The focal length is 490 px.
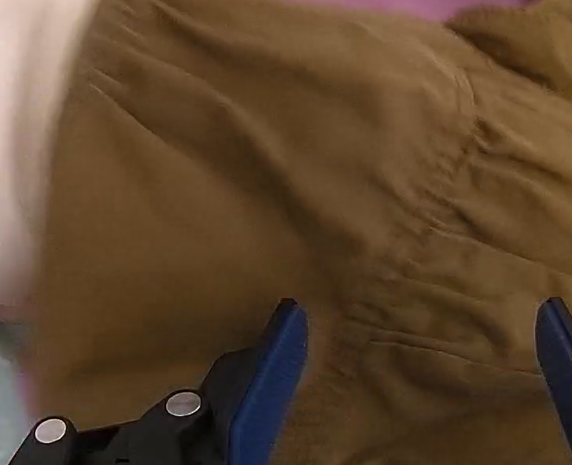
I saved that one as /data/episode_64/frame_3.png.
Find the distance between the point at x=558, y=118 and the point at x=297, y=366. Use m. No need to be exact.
0.11 m.

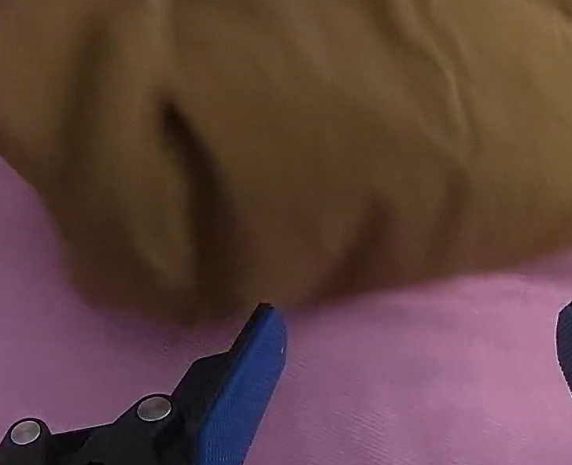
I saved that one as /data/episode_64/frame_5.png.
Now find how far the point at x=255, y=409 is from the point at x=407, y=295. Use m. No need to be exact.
0.11 m.

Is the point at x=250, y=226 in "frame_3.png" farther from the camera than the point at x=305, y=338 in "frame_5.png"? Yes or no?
No.

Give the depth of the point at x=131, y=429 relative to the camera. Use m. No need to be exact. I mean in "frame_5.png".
0.07 m.

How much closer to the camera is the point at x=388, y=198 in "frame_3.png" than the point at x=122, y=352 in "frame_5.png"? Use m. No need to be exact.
0.02 m.

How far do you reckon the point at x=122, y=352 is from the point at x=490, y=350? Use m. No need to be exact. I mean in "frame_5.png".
0.14 m.

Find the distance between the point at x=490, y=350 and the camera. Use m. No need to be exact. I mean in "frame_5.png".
0.19 m.

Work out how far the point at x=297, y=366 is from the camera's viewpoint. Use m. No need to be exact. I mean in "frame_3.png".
0.11 m.

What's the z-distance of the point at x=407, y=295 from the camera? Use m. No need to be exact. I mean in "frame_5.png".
0.19 m.

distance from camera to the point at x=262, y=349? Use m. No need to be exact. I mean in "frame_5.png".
0.10 m.

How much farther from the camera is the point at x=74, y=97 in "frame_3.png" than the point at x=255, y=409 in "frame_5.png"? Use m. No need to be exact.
0.03 m.

